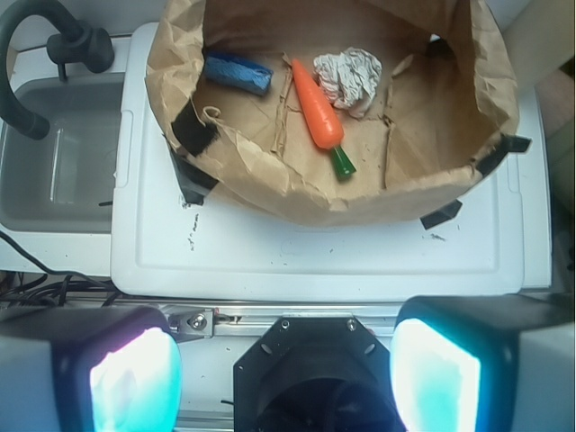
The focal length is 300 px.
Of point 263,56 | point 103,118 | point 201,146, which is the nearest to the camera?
point 201,146

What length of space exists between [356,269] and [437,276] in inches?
3.07

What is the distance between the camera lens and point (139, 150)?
0.981ft

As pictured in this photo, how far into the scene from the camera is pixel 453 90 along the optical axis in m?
0.277

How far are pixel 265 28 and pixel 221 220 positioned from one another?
0.199 metres

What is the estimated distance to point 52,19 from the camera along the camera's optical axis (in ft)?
0.819

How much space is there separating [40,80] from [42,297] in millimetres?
255

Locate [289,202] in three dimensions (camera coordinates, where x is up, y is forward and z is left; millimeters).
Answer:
(11, 174, -9)

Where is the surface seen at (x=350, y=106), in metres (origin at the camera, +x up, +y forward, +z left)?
(0.111, 0.286, -0.075)

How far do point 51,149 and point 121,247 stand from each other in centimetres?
20.9

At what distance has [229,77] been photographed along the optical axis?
0.923ft

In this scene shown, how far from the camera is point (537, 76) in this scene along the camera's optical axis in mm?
259

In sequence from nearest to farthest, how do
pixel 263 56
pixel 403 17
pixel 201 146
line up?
pixel 201 146
pixel 403 17
pixel 263 56

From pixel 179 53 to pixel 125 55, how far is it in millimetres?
183

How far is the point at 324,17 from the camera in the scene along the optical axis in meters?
0.282

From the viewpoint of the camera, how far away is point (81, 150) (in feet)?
1.251

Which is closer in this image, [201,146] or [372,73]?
[201,146]

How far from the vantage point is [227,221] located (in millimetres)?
291

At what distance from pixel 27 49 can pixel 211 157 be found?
0.351 metres

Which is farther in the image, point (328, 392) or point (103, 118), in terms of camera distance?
point (103, 118)

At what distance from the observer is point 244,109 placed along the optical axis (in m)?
0.301

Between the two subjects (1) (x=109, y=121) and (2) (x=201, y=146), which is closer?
(2) (x=201, y=146)

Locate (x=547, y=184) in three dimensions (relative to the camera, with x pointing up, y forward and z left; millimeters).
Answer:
(38, 282, -284)
